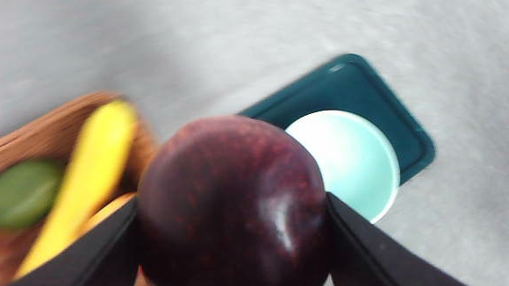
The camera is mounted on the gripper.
Operator: Suppose a radar at the camera lens pinged once. Would the echo off the plum arrive before the echo off the green fruit seen at [19, 192]?
Robot: Yes
Operator: If image x increased to the left instead, would the x of the plum minus the x of the green fruit seen at [19, 192] be positive or negative?
Robot: Negative
Operator: Pushing the green fruit seen at [19, 192] away from the plum: left or right, camera view?
Robot: Left
Operator: If they were exactly equal in size, which would fill more of the frame: the green fruit seen at [19, 192] or the plum?
Robot: The plum
